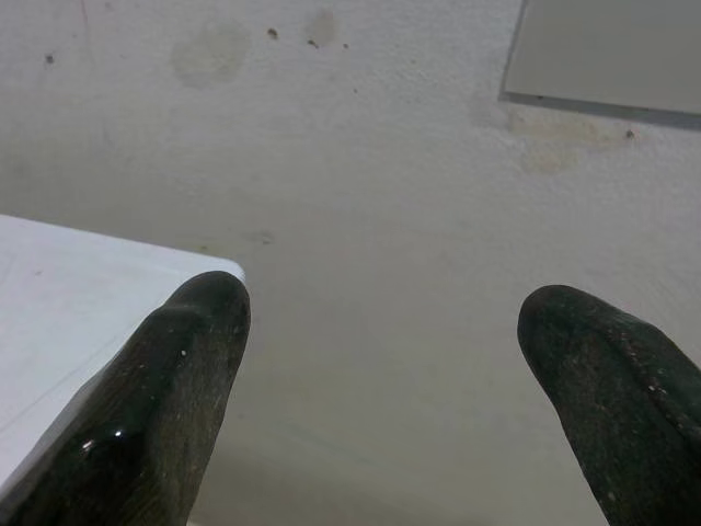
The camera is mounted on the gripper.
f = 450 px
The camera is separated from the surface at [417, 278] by 41.1 cm.
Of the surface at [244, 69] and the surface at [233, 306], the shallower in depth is the surface at [233, 306].
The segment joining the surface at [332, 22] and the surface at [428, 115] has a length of 10.1 cm.
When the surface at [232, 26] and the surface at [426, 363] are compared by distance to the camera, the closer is the surface at [232, 26].
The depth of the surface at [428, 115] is 34.7 cm.
